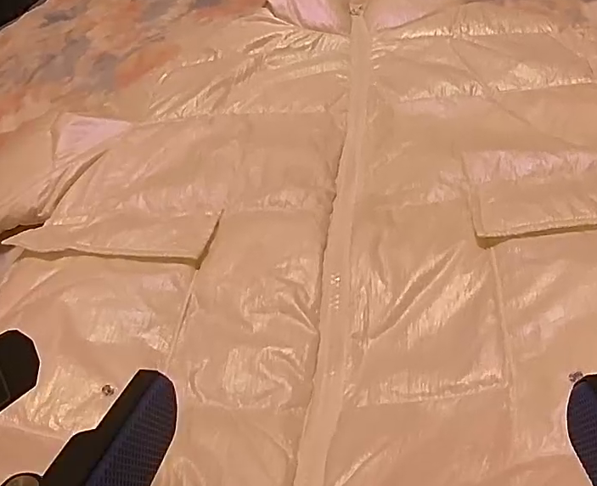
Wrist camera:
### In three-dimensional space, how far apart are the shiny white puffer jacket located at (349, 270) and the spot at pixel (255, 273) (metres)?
Around 0.068m, point to point.

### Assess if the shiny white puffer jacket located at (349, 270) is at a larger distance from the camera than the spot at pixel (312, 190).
no

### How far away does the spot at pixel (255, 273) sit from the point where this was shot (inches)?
Estimated at 14.9in.

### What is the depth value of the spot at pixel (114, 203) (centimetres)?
I'd say 46.6cm.

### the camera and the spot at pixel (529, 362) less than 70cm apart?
yes

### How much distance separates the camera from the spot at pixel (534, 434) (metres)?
0.262m from the camera.

